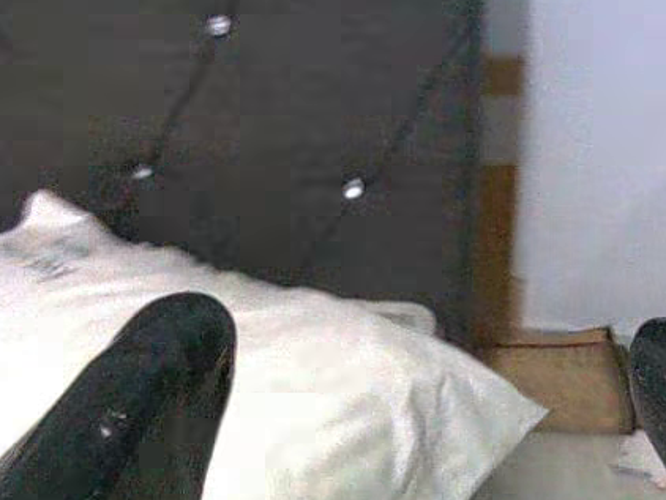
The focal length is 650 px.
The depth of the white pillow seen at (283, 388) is 454 mm.
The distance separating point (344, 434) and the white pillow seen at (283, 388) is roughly 54 mm.
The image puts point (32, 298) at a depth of 583 mm.
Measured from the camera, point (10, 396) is 489 mm away.
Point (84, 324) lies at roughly 529 mm from the camera.
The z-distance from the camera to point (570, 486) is 1001 mm.
